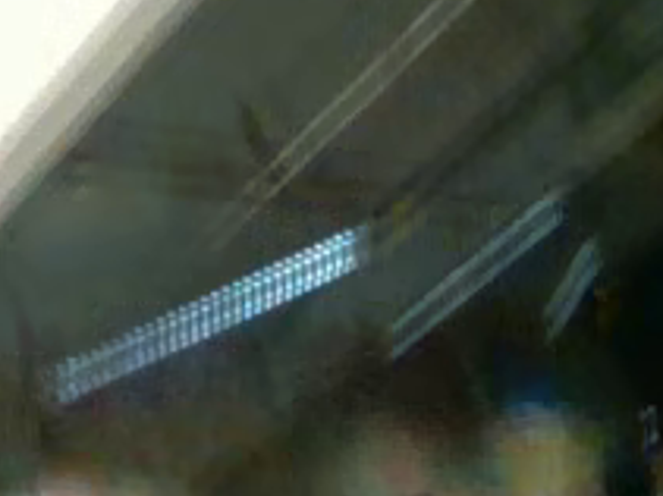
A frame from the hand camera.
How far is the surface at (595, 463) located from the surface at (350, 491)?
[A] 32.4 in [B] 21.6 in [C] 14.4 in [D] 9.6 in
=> A
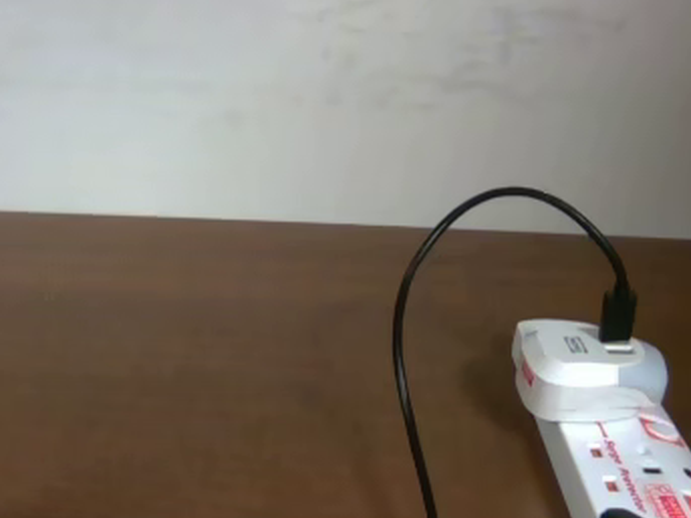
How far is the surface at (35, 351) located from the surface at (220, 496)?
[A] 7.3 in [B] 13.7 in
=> A
